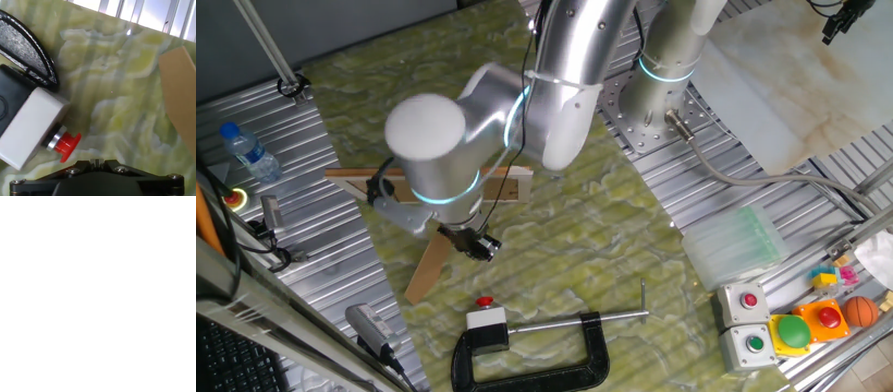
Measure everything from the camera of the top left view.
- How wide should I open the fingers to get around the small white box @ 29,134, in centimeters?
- 3.3 cm
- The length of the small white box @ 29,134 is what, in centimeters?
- 7.4 cm
